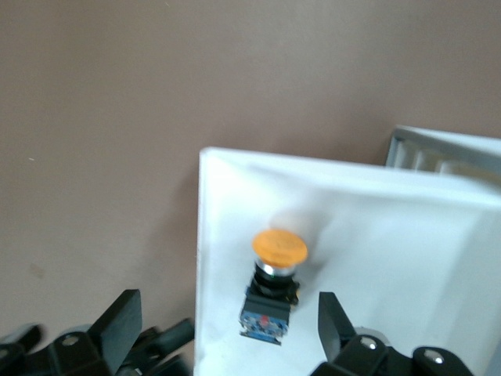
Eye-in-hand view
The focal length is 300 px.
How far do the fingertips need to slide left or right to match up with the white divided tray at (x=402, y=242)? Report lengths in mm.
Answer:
About 115 millimeters to the right, I think.
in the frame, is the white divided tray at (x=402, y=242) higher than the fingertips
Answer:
Yes.
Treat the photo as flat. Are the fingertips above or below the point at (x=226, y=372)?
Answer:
The fingertips appear above the point at (x=226, y=372) in the photo.
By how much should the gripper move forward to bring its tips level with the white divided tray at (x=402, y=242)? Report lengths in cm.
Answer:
Around 4.6 centimeters to go.
